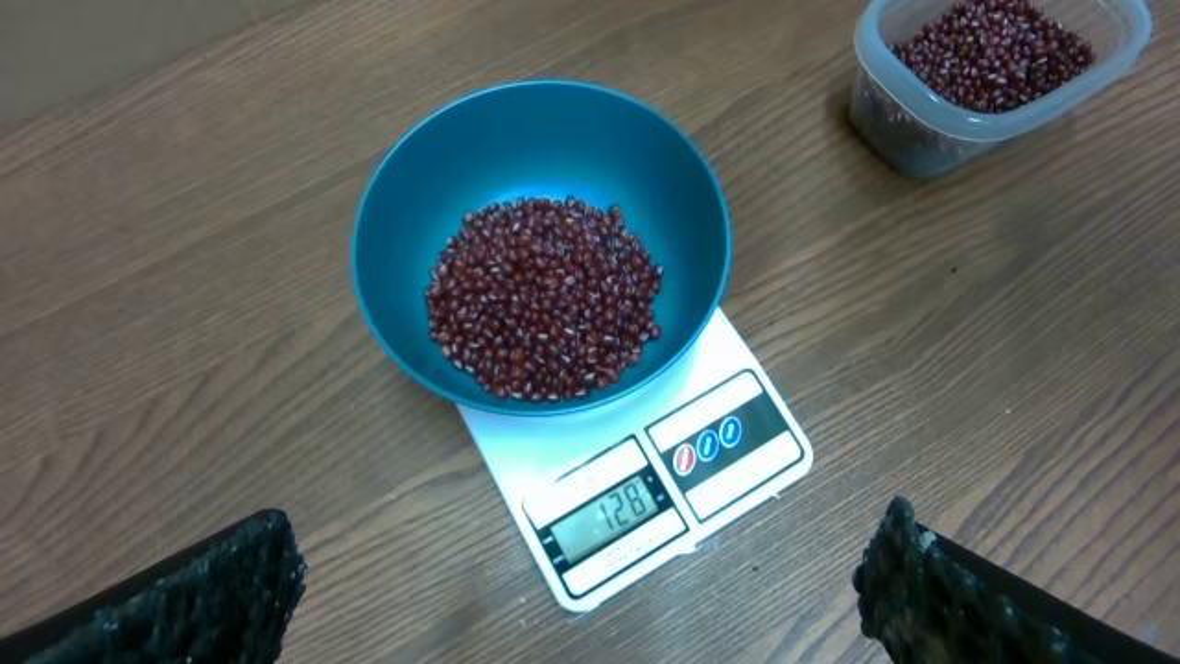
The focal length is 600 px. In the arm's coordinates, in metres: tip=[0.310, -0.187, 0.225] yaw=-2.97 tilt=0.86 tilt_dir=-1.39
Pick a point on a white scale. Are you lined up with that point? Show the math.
White scale: pixel (629, 476)
Spot straight below the gripper: (593, 572)
Gap right in the picture ~ 0.018 m
Gap up in the picture ~ 0.046 m
Picture right, in the arm's axes = (cos(yaw), sin(yaw)) = (cos(-2.97), sin(-2.97)) = (-0.985, -0.171)
Picture up, in the arm's axes = (-sin(yaw), cos(yaw)) = (0.171, -0.985)
Move = gap right * picture right + gap up * picture up = 0.018 * (-0.985, -0.171) + 0.046 * (0.171, -0.985) = (-0.010, -0.048) m
New position = tip + move = (0.310, -0.187) + (-0.010, -0.048) = (0.300, -0.235) m
Length of the move = sqrt((-0.010)**2 + (-0.048)**2) = 0.049 m
Lined up (within 0.02 m)? 0.049 >= 0.02, so no
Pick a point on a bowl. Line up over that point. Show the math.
Bowl: pixel (555, 139)
Spot straight below the gripper: (593, 572)
Gap right in the picture ~ -0.021 m
Gap up in the picture ~ 0.214 m
Picture right, in the arm's axes = (cos(yaw), sin(yaw)) = (cos(-2.97), sin(-2.97)) = (-0.985, -0.171)
Picture up, in the arm's axes = (-sin(yaw), cos(yaw)) = (0.171, -0.985)
Move = gap right * picture right + gap up * picture up = -0.021 * (-0.985, -0.171) + 0.214 * (0.171, -0.985) = (0.057, -0.207) m
New position = tip + move = (0.310, -0.187) + (0.057, -0.207) = (0.367, -0.394) m
Length of the move = sqrt(0.057**2 + (-0.207)**2) = 0.215 m
Lined up already (within 0.02 m)? 0.215 >= 0.02, so no
